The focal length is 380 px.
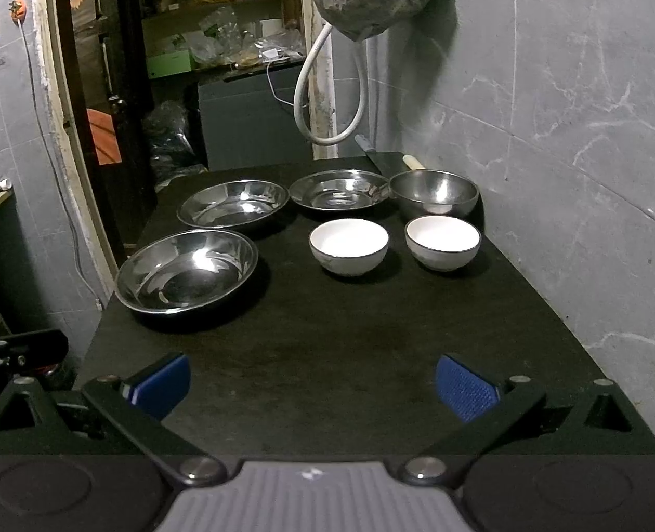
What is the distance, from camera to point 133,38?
4.967ft

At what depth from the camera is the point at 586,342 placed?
1.037 ft

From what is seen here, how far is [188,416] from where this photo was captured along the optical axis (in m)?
0.278

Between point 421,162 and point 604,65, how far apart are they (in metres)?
0.470

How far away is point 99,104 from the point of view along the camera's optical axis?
4.856 feet

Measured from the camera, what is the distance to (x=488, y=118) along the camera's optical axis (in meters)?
0.446

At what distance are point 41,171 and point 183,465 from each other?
1.184m

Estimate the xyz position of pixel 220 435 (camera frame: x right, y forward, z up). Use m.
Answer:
(-0.080, 0.265, -0.129)

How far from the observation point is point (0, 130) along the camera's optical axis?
2.494ft

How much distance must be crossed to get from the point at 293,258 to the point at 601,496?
17.26 inches

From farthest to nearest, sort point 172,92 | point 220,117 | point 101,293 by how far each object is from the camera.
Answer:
point 172,92 → point 220,117 → point 101,293

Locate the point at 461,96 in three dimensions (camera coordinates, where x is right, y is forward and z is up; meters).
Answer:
(0.197, 0.500, 0.244)

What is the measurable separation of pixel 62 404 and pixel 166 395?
3.8 centimetres

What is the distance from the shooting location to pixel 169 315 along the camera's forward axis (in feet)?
1.149

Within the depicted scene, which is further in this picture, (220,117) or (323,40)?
(220,117)

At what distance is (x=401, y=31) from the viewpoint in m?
0.655

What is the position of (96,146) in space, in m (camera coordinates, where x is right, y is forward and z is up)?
(-1.132, 1.596, 0.589)

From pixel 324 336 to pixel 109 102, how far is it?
172.4 cm

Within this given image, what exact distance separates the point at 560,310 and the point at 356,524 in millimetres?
400

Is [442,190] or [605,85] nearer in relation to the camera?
[605,85]

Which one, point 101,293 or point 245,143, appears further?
point 245,143

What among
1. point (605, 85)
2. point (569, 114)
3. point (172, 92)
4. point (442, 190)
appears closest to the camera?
point (605, 85)

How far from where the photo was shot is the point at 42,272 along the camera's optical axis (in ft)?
3.376
